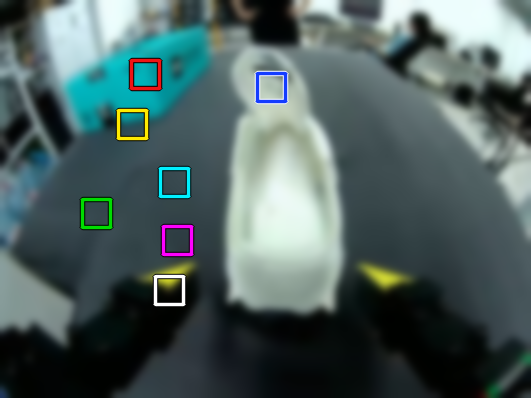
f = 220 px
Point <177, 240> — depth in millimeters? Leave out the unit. 228
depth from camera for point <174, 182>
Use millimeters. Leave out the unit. 287
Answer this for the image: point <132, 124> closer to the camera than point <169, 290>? No.
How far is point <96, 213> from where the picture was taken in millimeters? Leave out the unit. 257
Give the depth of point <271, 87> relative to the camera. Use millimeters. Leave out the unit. 153
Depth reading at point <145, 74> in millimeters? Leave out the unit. 340
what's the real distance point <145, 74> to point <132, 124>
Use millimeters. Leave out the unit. 126
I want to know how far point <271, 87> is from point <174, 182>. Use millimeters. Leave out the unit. 198
